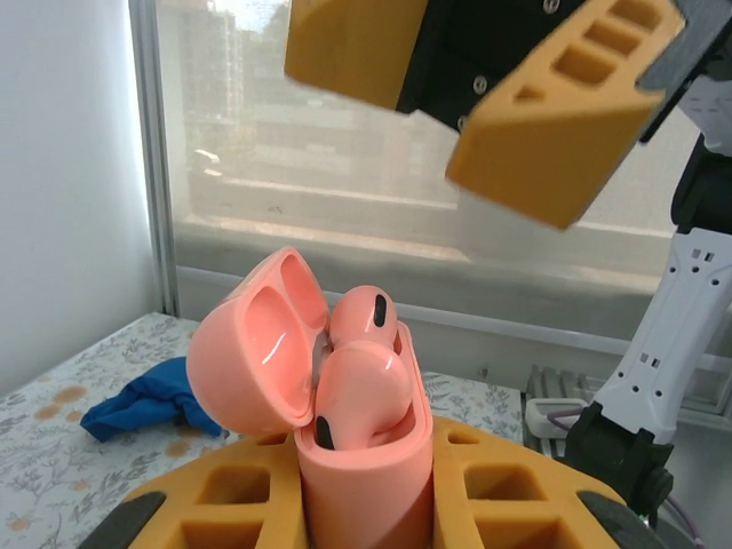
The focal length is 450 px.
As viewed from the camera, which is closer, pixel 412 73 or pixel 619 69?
pixel 619 69

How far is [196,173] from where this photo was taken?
2.881ft

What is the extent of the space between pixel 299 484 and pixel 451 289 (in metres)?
0.787

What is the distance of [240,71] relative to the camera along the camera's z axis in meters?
0.788

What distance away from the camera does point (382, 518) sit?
6.2 centimetres

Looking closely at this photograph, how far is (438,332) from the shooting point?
33.99 inches

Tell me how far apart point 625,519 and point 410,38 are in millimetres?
133

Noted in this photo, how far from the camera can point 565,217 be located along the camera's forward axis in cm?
9.9

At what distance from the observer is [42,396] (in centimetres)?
63.3

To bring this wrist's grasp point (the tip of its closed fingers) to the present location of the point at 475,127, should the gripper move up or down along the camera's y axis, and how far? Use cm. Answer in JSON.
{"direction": "up", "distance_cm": 6.2}

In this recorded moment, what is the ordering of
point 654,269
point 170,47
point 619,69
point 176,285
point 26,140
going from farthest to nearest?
point 176,285 > point 170,47 > point 654,269 > point 26,140 > point 619,69

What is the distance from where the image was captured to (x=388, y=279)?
86.0cm

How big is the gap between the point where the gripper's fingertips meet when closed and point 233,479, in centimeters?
3.1

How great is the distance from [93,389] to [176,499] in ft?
2.332

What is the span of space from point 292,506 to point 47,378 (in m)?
0.780

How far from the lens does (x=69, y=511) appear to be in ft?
1.526

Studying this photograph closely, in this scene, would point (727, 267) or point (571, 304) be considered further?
point (571, 304)

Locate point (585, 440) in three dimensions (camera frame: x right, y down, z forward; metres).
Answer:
(0.216, 0.160, 0.430)

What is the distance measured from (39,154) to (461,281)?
2.314 feet

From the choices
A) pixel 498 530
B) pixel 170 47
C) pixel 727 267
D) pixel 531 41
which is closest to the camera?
pixel 498 530

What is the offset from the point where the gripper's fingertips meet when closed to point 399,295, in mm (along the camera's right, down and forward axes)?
(72, 5, 770)

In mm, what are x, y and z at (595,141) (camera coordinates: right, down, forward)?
(45, -26, 86)

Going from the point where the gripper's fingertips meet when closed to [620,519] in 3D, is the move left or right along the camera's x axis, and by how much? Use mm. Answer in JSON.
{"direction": "right", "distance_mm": 30}

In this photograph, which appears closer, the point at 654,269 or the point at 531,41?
the point at 531,41

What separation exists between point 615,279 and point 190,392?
691 millimetres

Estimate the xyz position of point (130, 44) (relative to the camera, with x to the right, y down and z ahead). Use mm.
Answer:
(-400, -402, 775)

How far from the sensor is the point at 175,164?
87.0 centimetres
